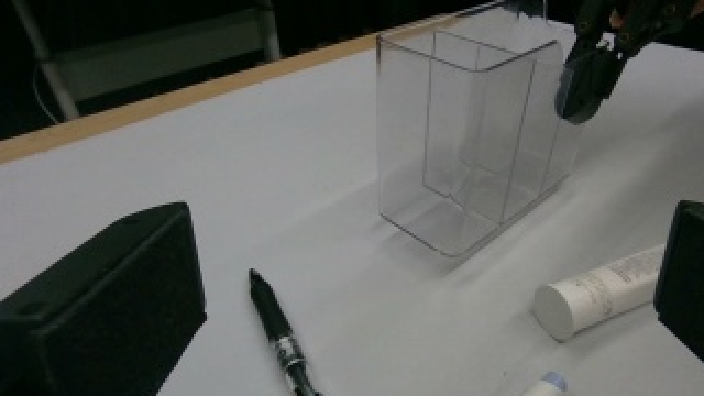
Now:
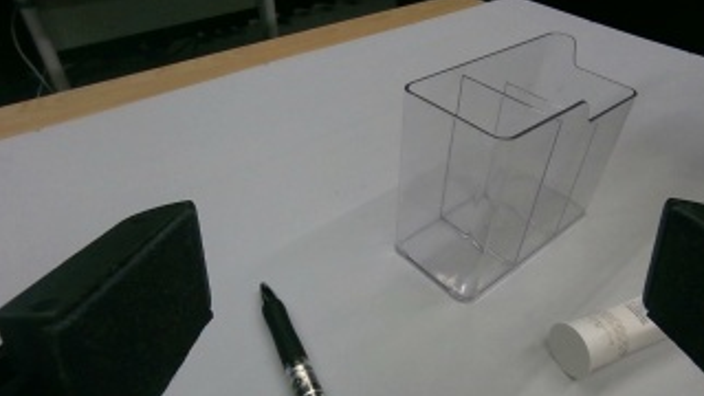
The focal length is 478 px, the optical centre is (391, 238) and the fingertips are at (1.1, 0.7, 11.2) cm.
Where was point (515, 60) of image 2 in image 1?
[489, 20]
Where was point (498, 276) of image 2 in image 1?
[483, 236]
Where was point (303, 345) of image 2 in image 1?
[289, 321]
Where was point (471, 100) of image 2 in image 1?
[447, 46]
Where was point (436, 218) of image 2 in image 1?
[418, 185]
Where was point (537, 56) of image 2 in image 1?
[510, 17]
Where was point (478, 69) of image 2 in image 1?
[452, 26]
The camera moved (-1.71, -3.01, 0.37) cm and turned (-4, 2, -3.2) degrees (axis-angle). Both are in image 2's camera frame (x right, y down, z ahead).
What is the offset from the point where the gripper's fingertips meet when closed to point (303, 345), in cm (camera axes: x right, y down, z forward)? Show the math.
Match in image 1: (289, 321)
Lens distortion: small
Corrected for the turn = (289, 321) rotated by (4, -2, 3.2) degrees = (269, 281)
Disparity in y = 281 − 345 = -64 px
Pixels from centre = 281 − 238 = 43 px
Depth = (focal length × move down − pixels from centre × move ahead) ÷ disparity = (478 × (-3.01) − 43 × 0.37) ÷ (-64) = (-1438.78 − 15.91) ÷ (-64) = -1454.69 ÷ (-64) = 22.7 cm
Right of the camera = (x − centre x) × depth ÷ focal length = (303 − 391) × 22.7 ÷ 478 = -4.2 cm
Down from the camera = (y − centre y) × depth ÷ focal length = (345 − 238) × 22.7 ÷ 478 = 5.1 cm
From the fingertips = (right, down, depth) − fingertips = (-4.2, 5.1, 22.7) − (1.1, 0.7, 11.2) = (-5.3, 4.4, 11.5) cm
Would the fingertips close on that exact spot? no
